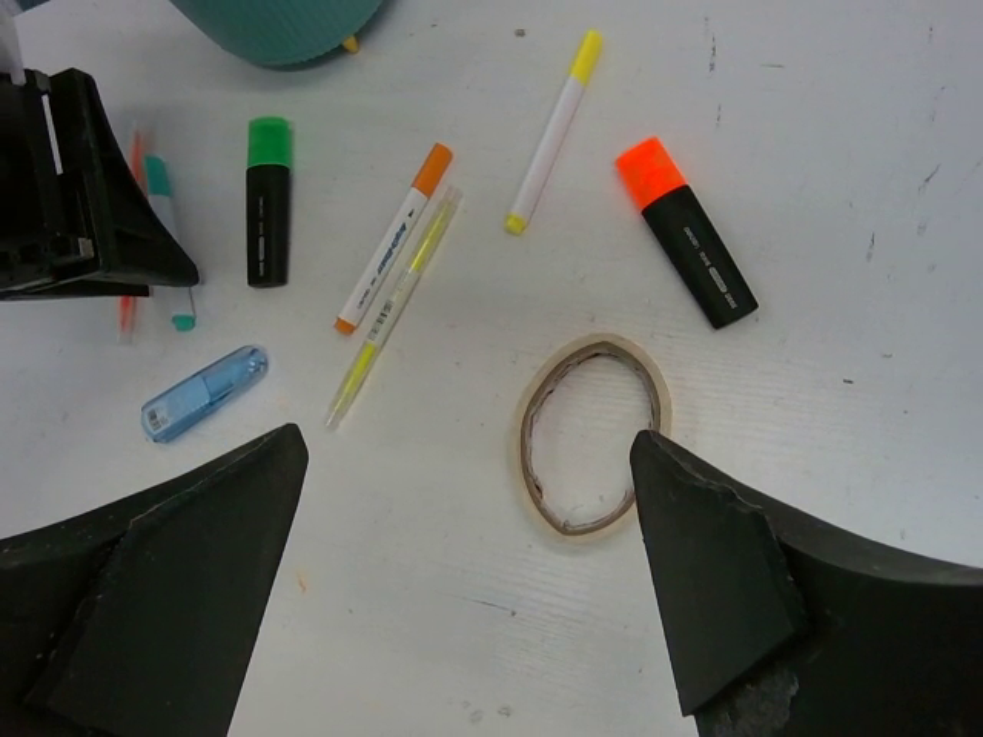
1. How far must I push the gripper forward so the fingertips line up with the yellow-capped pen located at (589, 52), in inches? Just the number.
10.8
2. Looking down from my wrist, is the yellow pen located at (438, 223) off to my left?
yep
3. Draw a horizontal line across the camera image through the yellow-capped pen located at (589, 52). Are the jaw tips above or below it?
below
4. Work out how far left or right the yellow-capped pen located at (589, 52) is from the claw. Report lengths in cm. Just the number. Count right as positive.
5.9
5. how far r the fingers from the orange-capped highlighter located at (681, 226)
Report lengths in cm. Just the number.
20.6
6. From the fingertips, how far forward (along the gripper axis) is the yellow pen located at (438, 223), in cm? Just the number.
20.3
